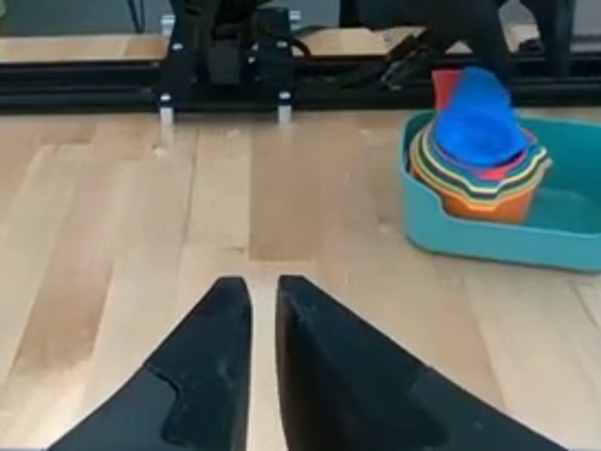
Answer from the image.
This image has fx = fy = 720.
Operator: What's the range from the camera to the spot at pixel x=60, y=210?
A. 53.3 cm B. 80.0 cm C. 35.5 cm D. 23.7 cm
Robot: A
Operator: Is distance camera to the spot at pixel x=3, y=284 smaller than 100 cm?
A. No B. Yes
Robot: B
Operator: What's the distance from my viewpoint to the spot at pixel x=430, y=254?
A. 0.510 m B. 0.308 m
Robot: A
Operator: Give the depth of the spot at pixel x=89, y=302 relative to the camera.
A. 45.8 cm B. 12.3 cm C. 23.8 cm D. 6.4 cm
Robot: A
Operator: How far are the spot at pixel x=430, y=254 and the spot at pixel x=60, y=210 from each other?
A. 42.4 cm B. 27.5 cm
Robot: B
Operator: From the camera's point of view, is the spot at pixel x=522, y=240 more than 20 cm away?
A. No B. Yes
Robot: B
